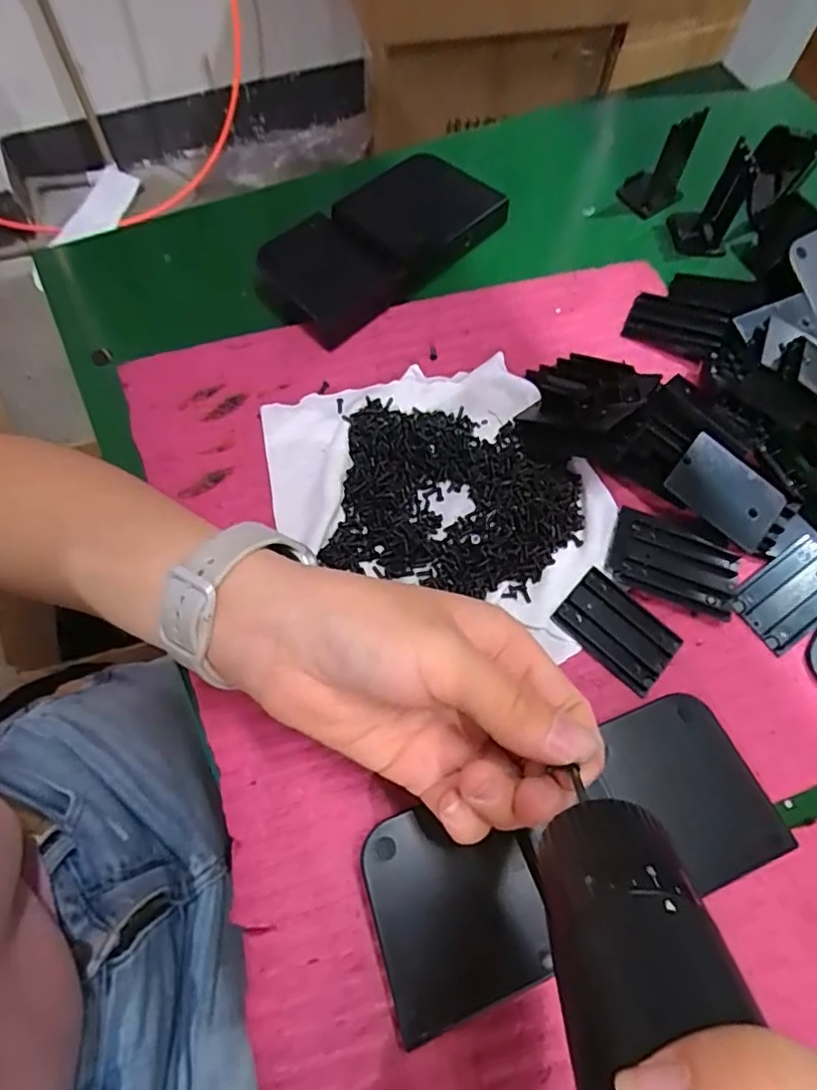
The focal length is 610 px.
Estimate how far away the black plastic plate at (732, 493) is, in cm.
30.0
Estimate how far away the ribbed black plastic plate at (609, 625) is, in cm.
28.6
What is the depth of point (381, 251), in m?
0.369
